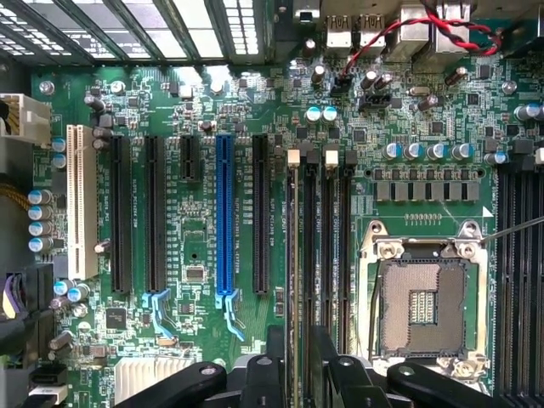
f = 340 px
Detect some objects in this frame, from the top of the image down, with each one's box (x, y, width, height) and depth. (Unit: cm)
- cylindrical capacitor: [311, 65, 15, 20], 18.7 cm
- cylindrical capacitor: [445, 66, 23, 21], 18.2 cm
- cylindrical capacitor: [360, 71, 17, 18], 18.4 cm
- cylindrical capacitor: [374, 73, 19, 17], 18.3 cm
- cylindrical capacitor: [417, 94, 22, 17], 18.3 cm
- cylindrical capacitor: [84, 95, 21, 17], 18.7 cm
- cylindrical capacitor: [513, 103, 28, 19], 18.7 cm
- cylindrical capacitor: [305, 106, 16, 18], 18.8 cm
- white PCI slot: [66, 125, 32, 155], 18.2 cm
- black PCIe slot: [252, 134, 18, 161], 19.0 cm
- black PCIe slot: [109, 136, 24, 158], 19.2 cm
- black PCIe slot: [145, 137, 21, 156], 18.6 cm
- cylindrical capacitor: [451, 143, 22, 18], 18.8 cm
- cylindrical capacitor: [427, 143, 18, 17], 18.8 cm
- cylindrical capacitor: [27, 190, 26, 15], 18.9 cm
- cylindrical capacitor: [28, 206, 25, 15], 18.9 cm
- cylindrical capacitor: [28, 221, 26, 15], 18.9 cm
- cylindrical capacitor: [28, 236, 26, 17], 19.0 cm
- cylindrical capacitor: [67, 284, 23, 19], 19.2 cm
- cylindrical capacitor: [48, 331, 25, 20], 19.4 cm

